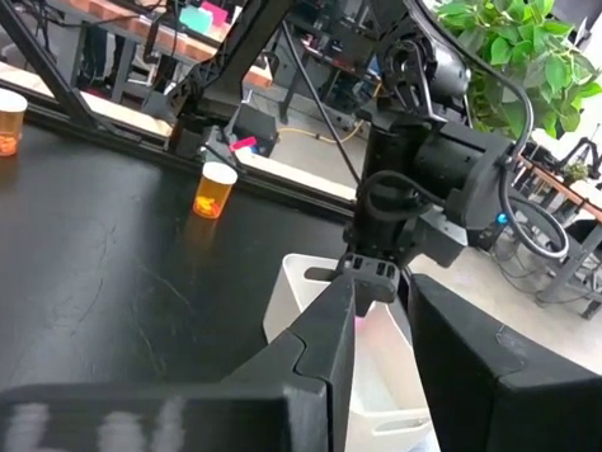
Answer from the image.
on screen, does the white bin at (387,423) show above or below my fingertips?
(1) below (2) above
1
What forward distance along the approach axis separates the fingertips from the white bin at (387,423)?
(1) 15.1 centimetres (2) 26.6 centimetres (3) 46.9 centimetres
1
